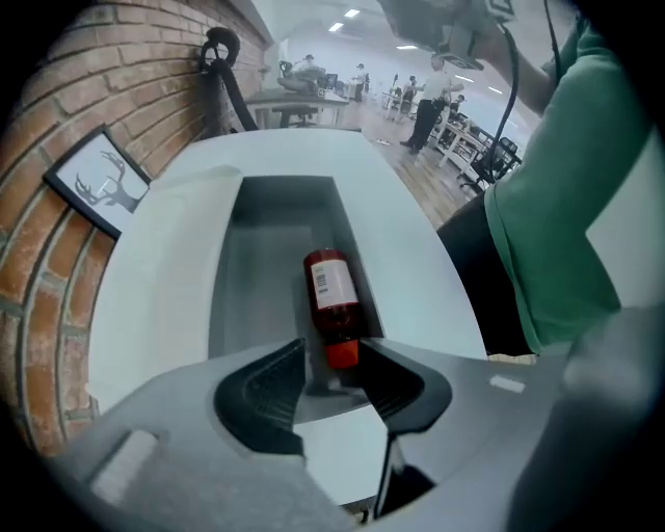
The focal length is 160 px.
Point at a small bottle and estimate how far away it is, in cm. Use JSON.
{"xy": [334, 299], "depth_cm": 13.0}
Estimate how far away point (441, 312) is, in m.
0.183
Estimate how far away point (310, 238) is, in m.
0.205
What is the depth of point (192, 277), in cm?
9.7
